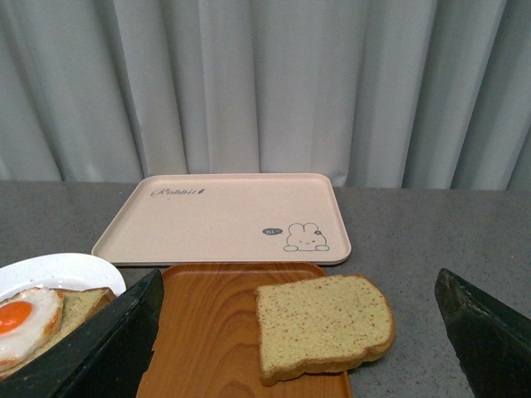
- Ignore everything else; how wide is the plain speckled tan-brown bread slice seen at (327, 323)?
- The real-world width of the plain speckled tan-brown bread slice seen at (327, 323) is close to 139 mm.
